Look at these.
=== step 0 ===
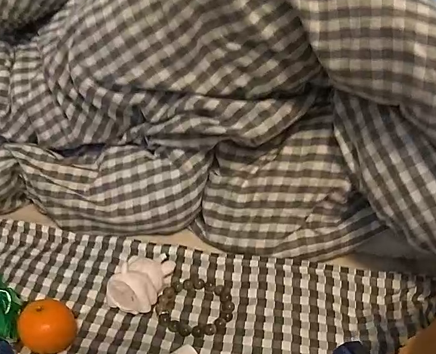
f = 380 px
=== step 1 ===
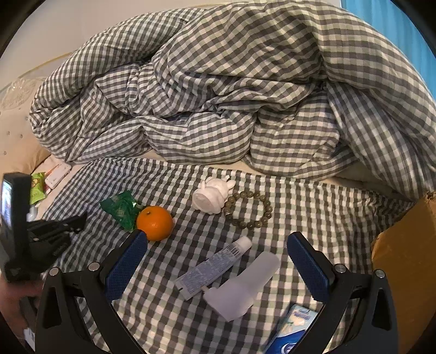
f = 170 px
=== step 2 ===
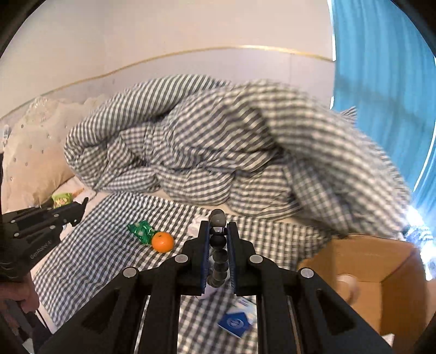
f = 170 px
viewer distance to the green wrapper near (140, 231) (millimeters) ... 400
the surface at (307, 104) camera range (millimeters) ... 247
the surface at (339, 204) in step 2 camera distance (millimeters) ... 257
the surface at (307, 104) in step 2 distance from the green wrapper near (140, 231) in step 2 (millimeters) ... 477
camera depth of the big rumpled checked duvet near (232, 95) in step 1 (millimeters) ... 255
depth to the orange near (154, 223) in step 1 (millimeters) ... 219
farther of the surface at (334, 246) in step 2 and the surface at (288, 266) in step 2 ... surface at (288, 266) in step 2
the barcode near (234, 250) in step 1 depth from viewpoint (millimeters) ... 209
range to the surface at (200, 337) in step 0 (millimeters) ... 339
